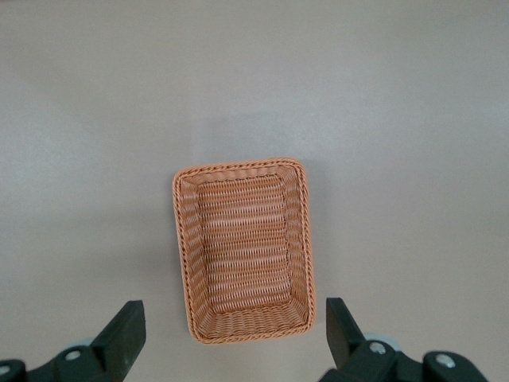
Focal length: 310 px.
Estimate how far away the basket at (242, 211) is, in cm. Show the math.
Physical size ≈ 34.0 cm
Opposite edges: (237, 163), (255, 339)
Size in pixels = √((255 - 237)² + (339 - 163)²) = 177 px
Distance = focal length · physical size / size in pixels = 310 · 34.0 / 177 = 59.5 cm
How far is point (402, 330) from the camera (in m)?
0.658
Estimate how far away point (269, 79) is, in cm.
60.3
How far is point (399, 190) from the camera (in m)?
0.630
